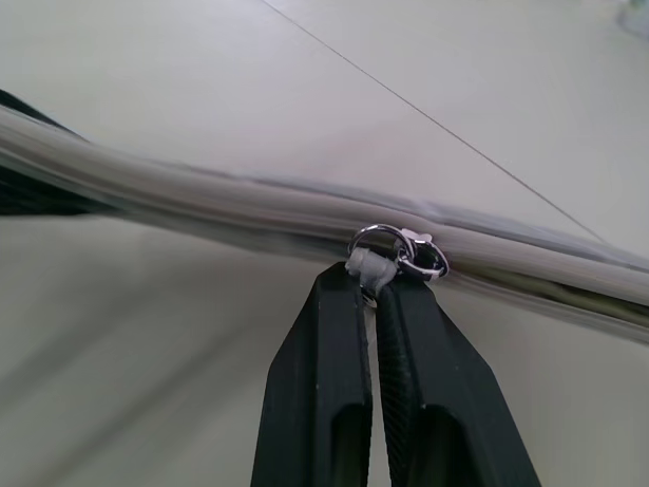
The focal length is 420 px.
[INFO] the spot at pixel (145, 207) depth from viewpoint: 0.09 m
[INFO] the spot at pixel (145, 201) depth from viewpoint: 0.08 m
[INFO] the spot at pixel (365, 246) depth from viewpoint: 0.09 m
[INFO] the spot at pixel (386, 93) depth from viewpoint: 0.32 m
